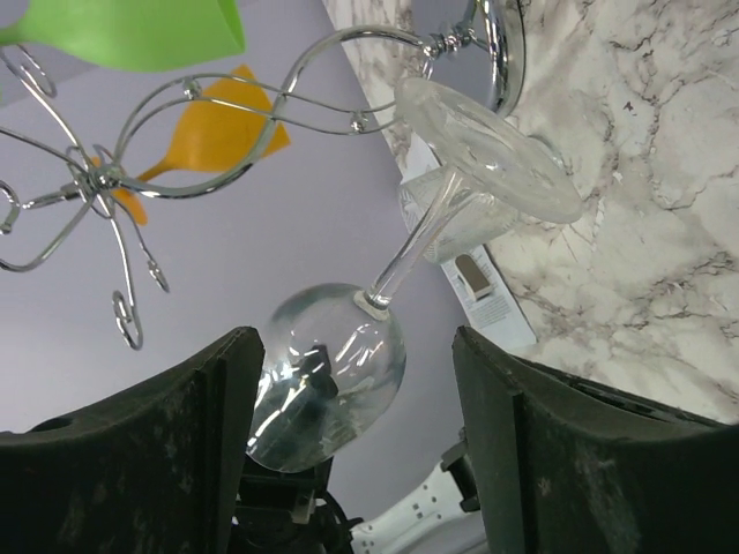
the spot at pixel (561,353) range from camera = 0.476 meters
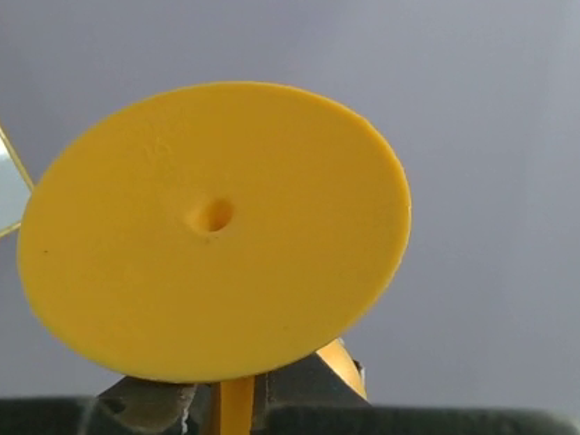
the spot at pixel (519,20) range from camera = 0.692 meters
